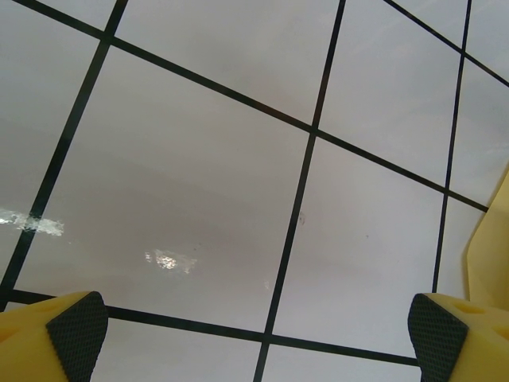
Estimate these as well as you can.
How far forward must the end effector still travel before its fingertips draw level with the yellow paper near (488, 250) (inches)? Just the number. 3.8
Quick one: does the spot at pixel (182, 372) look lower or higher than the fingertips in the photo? lower
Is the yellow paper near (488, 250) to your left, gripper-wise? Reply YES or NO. NO
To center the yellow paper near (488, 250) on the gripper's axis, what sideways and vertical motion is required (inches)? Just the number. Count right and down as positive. [6.0, 2.0]
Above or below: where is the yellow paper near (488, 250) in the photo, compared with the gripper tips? above
